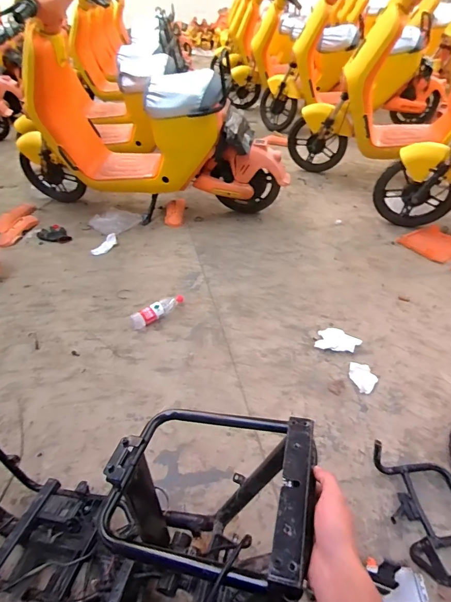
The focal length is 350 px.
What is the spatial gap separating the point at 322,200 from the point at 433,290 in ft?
2.813

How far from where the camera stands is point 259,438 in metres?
0.980

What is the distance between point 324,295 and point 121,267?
0.864m

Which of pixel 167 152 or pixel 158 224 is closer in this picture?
pixel 167 152

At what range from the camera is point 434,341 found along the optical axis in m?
1.199

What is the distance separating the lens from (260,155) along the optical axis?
1633mm

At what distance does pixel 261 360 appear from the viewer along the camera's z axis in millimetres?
1180

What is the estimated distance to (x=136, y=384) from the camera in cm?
109.1

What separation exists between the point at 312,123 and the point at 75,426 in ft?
6.460

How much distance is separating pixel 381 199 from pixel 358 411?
1.136 metres

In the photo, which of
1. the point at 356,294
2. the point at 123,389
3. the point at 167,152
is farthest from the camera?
the point at 167,152

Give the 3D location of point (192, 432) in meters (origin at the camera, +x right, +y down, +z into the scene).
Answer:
(-0.093, 0.375, 1.011)

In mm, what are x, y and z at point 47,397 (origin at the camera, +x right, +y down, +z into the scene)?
(-523, 282, 1040)

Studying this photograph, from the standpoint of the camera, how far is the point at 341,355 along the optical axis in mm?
1186

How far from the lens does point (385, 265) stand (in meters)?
1.550

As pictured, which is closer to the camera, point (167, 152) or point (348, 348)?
point (348, 348)

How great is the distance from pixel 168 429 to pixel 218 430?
14.4cm

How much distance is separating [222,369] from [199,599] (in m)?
0.626

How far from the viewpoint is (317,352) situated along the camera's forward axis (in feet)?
3.936

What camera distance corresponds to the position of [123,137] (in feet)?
6.740

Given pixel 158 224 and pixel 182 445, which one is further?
pixel 158 224

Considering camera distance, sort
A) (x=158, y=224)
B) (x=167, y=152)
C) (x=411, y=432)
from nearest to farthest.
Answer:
1. (x=411, y=432)
2. (x=167, y=152)
3. (x=158, y=224)

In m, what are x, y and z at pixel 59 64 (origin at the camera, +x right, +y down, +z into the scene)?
(-0.653, -0.928, 1.391)
